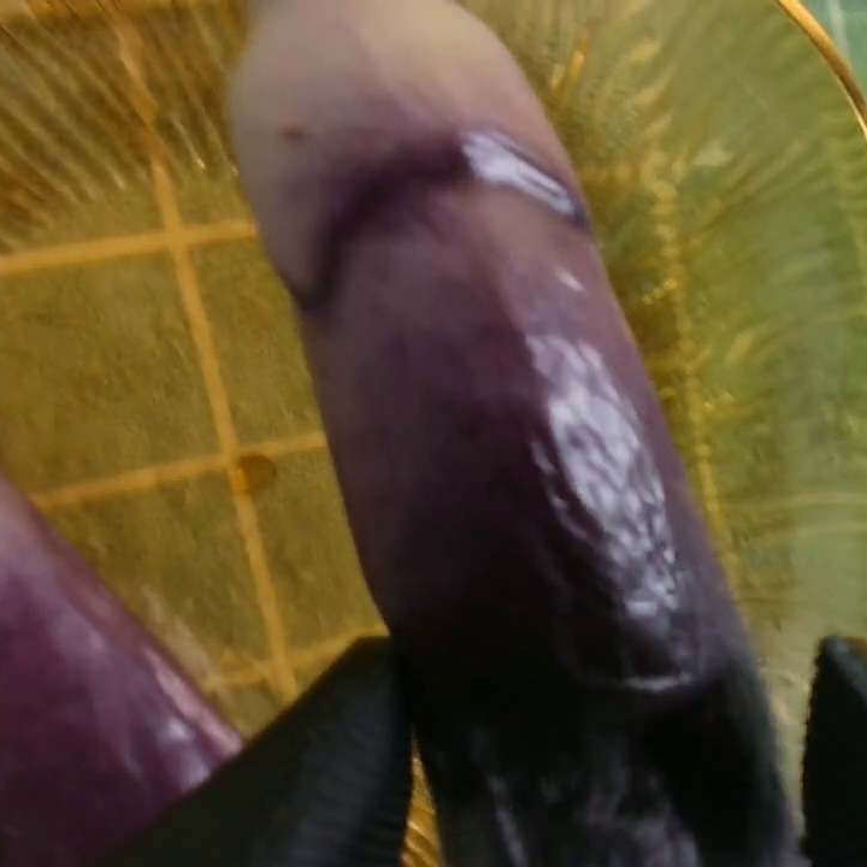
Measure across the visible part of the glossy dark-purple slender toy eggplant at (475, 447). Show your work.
True size ≈ 3.2 cm
Edges: (340, 488), (655, 393)
Apparent size = √((655 − 340)² + (488 − 393)²) = 329 px
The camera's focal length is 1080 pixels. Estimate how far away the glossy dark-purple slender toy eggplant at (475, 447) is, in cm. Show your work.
Distance = focal length × true size ÷ apparent size = 1080 × 3.2 ÷ 329 = 10.5 cm
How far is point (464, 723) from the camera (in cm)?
10.1
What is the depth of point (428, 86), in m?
0.098
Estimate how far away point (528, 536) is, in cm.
9.6
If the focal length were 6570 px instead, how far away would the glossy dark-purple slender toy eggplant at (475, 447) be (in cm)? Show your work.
Distance = focal length × true size ÷ apparent size = 6570 × 3.2 ÷ 329 = 63.9 cm
